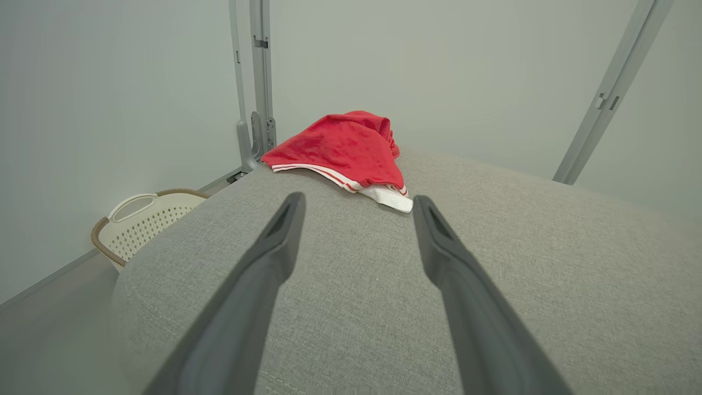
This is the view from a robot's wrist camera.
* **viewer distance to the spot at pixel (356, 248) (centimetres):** 27.8
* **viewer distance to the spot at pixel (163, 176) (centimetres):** 67.6
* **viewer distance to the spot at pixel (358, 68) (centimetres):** 80.4
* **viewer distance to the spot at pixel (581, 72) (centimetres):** 62.3
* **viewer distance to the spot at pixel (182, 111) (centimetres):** 67.8
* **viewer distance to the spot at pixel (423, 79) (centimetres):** 75.5
